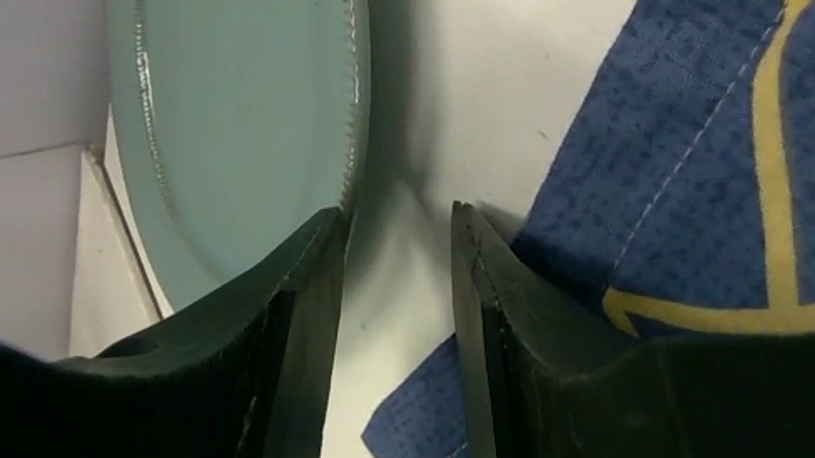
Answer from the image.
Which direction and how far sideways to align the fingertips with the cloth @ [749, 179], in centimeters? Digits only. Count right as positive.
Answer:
5.1
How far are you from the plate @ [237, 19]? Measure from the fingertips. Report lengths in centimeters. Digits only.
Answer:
10.2
